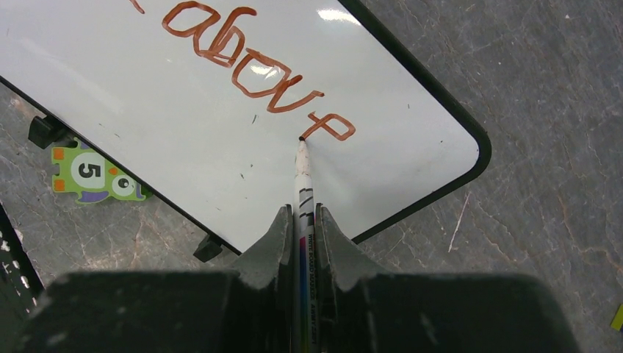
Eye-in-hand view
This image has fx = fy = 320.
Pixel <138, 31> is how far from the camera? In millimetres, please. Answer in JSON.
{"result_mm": 174}
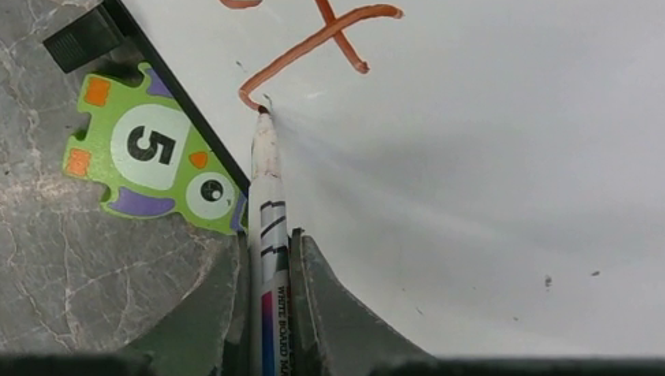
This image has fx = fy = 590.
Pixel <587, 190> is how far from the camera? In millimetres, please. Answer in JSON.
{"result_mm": 160}
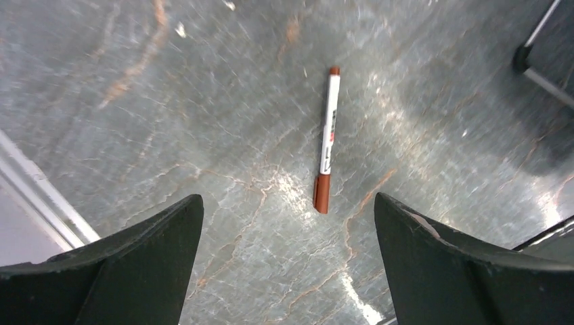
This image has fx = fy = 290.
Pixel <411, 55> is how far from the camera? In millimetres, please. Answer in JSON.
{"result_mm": 272}
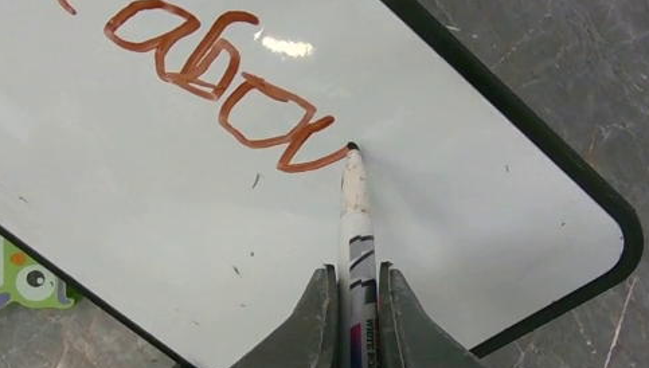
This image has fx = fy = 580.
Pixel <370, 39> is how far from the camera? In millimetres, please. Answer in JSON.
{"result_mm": 164}
